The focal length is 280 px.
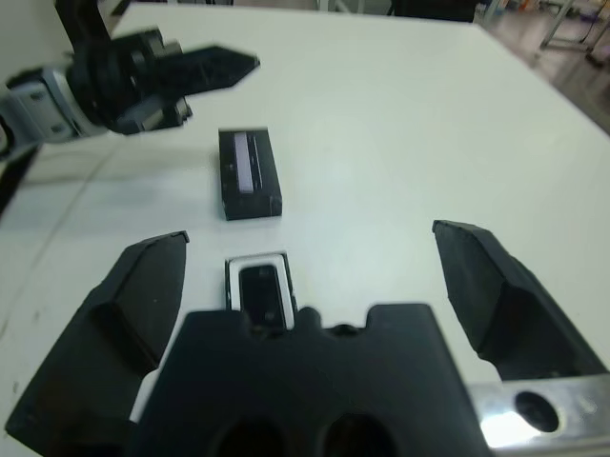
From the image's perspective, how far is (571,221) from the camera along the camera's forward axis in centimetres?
32.6

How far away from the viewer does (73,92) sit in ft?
0.690

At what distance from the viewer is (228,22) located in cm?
54.6

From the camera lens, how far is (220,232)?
0.854 feet

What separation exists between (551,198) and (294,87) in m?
0.378

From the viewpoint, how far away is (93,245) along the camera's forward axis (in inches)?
9.44

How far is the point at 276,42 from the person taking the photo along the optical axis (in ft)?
1.689

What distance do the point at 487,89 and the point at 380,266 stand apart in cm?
46.8

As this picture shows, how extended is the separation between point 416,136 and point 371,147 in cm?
7.5

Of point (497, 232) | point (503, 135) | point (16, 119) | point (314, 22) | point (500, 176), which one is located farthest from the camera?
point (314, 22)

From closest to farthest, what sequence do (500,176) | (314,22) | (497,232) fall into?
1. (497,232)
2. (500,176)
3. (314,22)

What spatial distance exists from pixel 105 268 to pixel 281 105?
298 millimetres

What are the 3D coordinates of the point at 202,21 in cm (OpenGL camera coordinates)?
(-21.3, 42.4, -53.1)

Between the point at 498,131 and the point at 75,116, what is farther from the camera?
the point at 498,131

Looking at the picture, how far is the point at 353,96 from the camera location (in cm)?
43.0

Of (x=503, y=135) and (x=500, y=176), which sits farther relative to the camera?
(x=503, y=135)

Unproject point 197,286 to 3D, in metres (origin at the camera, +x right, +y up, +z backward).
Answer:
(-0.095, -0.034, -0.229)

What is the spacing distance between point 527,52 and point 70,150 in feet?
11.987

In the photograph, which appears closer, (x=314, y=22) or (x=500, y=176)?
(x=500, y=176)

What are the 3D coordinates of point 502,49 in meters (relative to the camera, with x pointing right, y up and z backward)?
(0.446, 0.464, -0.659)

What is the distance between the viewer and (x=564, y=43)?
286.9cm

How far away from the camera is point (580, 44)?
301.2 cm

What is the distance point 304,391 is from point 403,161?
1.151ft
